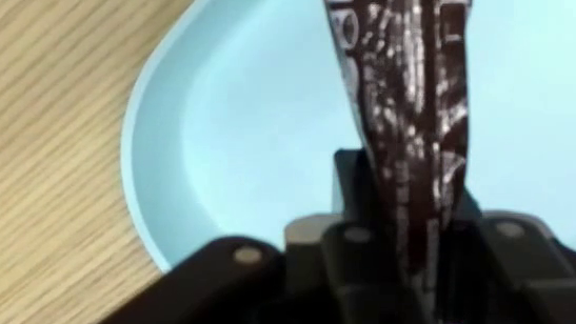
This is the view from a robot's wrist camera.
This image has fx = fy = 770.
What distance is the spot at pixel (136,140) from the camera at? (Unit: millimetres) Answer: About 240 millimetres
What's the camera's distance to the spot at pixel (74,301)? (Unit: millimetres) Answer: About 292 millimetres
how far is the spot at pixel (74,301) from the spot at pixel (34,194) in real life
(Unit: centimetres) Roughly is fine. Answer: About 5 centimetres
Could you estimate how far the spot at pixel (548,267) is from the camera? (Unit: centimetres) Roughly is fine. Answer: About 12 centimetres
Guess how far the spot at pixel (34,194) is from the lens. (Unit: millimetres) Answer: About 277 millimetres
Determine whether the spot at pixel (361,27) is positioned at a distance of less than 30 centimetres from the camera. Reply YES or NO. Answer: YES
